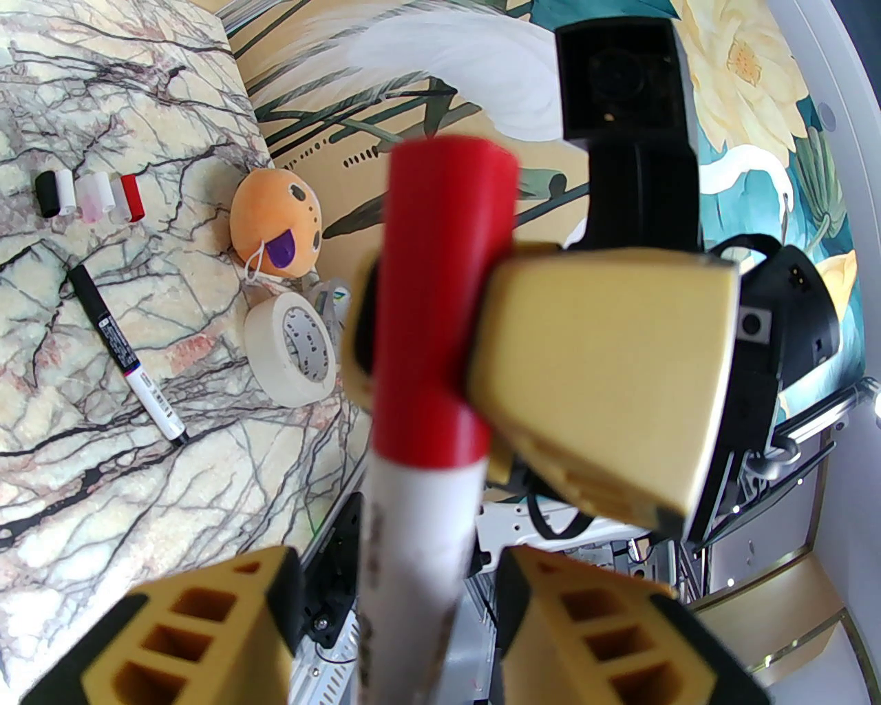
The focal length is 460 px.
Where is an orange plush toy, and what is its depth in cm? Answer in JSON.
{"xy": [273, 214], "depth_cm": 40.7}
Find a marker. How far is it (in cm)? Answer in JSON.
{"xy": [118, 346], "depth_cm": 26.0}
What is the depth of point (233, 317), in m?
0.418
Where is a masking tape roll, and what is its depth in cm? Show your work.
Location: (289, 348)
Endpoints: (272, 298), (307, 404)
Size in the image = sqrt((307 - 272)^2 + (404 - 298)^2) = 112 px
Physical size ≈ 10.9 cm
Distance from the camera = focal length * physical size / size in the image = 460 * 10.9 / 112 = 44.8 cm
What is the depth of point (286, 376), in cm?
41.7
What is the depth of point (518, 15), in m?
0.533
